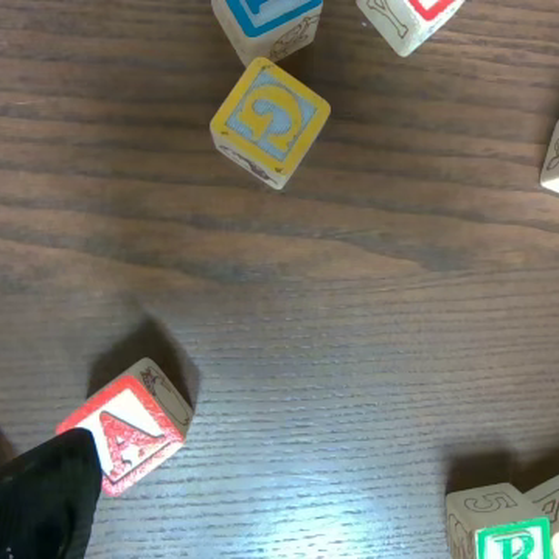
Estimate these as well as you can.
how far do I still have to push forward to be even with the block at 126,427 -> The block at 126,427 is 5.3 centimeters ahead.
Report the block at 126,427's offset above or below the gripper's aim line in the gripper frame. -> Shift 4.1 centimeters down.
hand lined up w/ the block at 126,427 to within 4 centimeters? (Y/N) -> N
